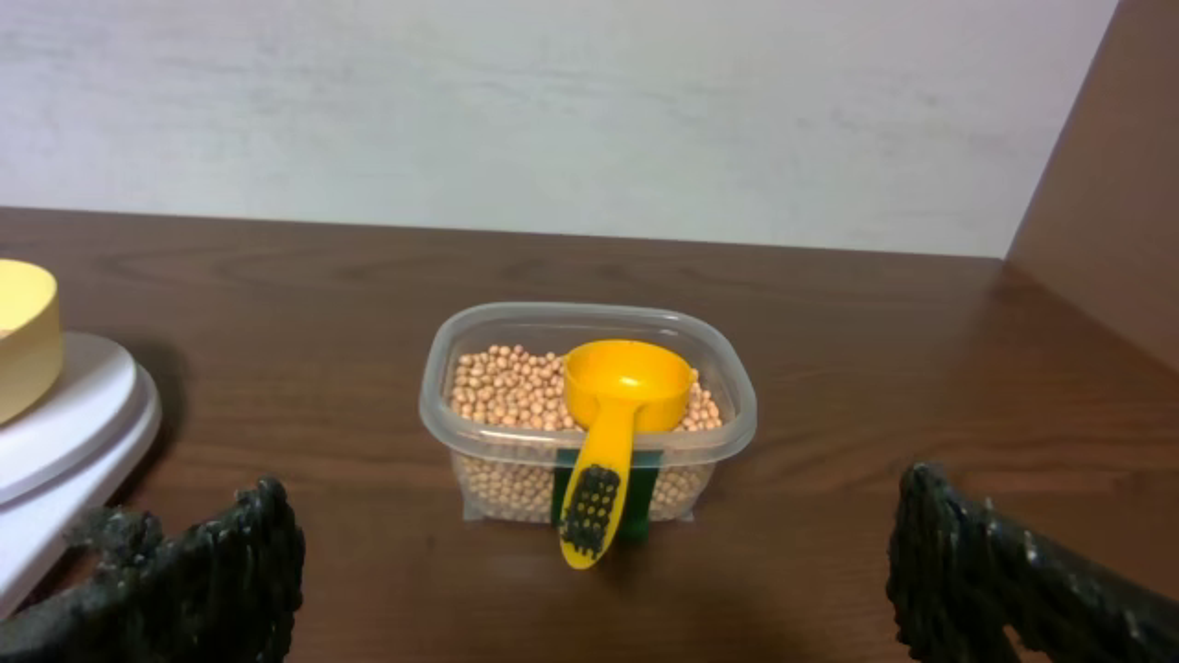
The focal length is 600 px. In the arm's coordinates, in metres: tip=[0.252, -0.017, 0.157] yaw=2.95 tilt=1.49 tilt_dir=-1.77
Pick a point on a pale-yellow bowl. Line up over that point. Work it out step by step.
Pale-yellow bowl: pixel (30, 323)
Spot straight below the gripper: below the image
Error right in the image ~ -0.248 m
Error up in the image ~ 0.169 m
Image right, in the arm's axes = (cos(yaw), sin(yaw)) = (cos(2.95), sin(2.95)) = (-0.982, 0.190)
Image up, in the arm's axes = (-sin(yaw), cos(yaw)) = (-0.190, -0.982)
Move = error right * image right + error up * image up = -0.248 * (-0.982, 0.190) + 0.169 * (-0.190, -0.982) = (0.211, -0.213) m
New position = tip + move = (0.252, -0.017) + (0.211, -0.213) = (0.463, -0.230) m
Distance to move = sqrt(0.211**2 + (-0.213)**2) = 0.300 m
Lined up before the move (within 0.02 m)? 0.300 >= 0.02, so no
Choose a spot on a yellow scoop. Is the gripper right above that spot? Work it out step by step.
Yellow scoop: pixel (629, 378)
Spot straight below the gripper: below the image
Error right in the image ~ 0.029 m
Error up in the image ~ 0.192 m
Image right, in the arm's axes = (cos(yaw), sin(yaw)) = (cos(2.95), sin(2.95)) = (-0.982, 0.190)
Image up, in the arm's axes = (-sin(yaw), cos(yaw)) = (-0.190, -0.982)
Move = error right * image right + error up * image up = 0.029 * (-0.982, 0.190) + 0.192 * (-0.190, -0.982) = (-0.065, -0.183) m
New position = tip + move = (0.252, -0.017) + (-0.065, -0.183) = (0.187, -0.200) m
Distance to move = sqrt((-0.065)**2 + (-0.183)**2) = 0.194 m
Lined up (within 0.02 m)? 0.194 >= 0.02, so no
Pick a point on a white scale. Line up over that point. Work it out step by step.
White scale: pixel (76, 442)
Spot straight below the gripper: below the image
Error right in the image ~ -0.229 m
Error up in the image ~ 0.148 m
Image right, in the arm's axes = (cos(yaw), sin(yaw)) = (cos(2.95), sin(2.95)) = (-0.982, 0.190)
Image up, in the arm's axes = (-sin(yaw), cos(yaw)) = (-0.190, -0.982)
Move = error right * image right + error up * image up = -0.229 * (-0.982, 0.190) + 0.148 * (-0.190, -0.982) = (0.197, -0.189) m
New position = tip + move = (0.252, -0.017) + (0.197, -0.189) = (0.449, -0.206) m
Distance to move = sqrt(0.197**2 + (-0.189)**2) = 0.273 m
Lined up before the move (within 0.02 m)? 0.273 >= 0.02, so no
